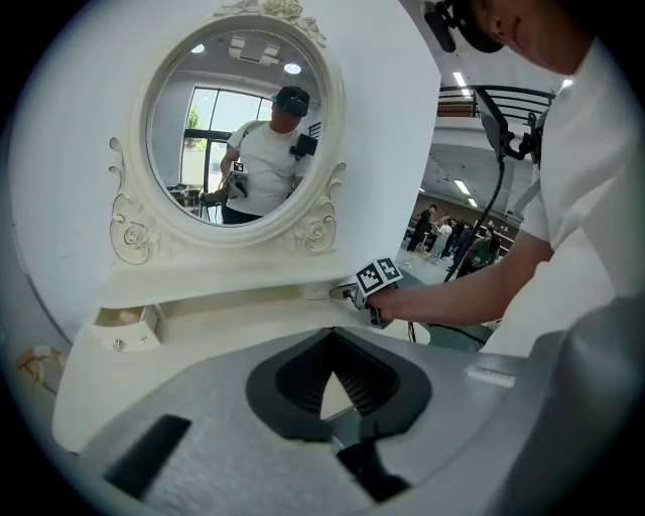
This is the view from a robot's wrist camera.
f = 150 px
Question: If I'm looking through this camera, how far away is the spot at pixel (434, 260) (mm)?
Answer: 4126 mm

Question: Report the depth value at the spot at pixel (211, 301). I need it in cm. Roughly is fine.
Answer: 36 cm

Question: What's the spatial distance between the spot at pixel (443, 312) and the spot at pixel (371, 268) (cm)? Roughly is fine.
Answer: 17 cm

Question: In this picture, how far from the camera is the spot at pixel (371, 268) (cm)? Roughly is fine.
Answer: 32 cm

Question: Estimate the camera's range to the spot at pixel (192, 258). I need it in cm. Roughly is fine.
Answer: 34 cm

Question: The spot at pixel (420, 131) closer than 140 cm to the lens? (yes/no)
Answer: yes

